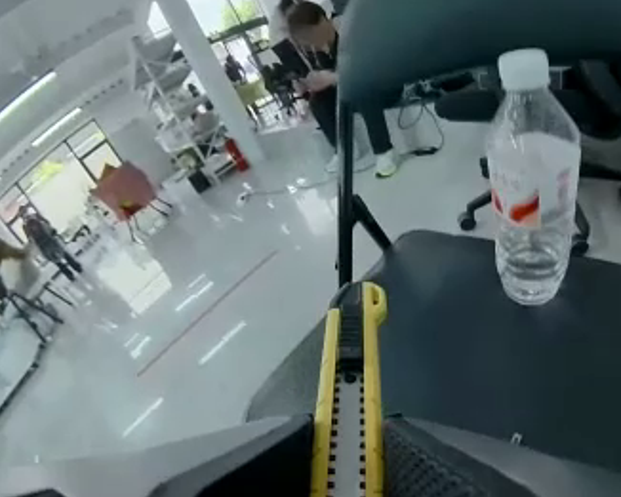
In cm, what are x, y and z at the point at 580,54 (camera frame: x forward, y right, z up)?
(15.0, 21.2, 16.8)

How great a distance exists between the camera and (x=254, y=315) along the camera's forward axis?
1255 mm

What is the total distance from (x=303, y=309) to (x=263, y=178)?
187.2 cm

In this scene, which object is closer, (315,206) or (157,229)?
(315,206)

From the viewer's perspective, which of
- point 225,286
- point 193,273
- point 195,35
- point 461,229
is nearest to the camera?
point 461,229

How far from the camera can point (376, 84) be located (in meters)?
0.30

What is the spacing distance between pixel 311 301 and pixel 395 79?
945 millimetres

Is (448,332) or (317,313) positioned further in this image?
(317,313)

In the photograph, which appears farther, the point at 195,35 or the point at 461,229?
the point at 195,35

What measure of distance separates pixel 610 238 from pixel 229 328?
4.889 feet

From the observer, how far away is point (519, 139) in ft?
0.52

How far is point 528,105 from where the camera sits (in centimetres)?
14.4

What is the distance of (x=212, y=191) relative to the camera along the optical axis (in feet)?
10.52

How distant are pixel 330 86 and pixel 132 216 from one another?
8.989 ft

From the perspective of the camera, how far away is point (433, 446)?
7.0 cm

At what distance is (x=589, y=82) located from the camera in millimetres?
455

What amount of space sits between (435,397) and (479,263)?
0.18m

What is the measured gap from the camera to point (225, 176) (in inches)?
134.96

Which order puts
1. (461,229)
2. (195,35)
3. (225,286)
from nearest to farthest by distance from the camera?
(461,229) → (225,286) → (195,35)

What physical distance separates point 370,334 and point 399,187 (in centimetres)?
143.5

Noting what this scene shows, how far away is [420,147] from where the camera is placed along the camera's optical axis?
162.3cm

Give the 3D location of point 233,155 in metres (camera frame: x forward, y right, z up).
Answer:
(3.250, -0.900, 1.077)

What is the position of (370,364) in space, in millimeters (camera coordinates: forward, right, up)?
(109, 24, -48)
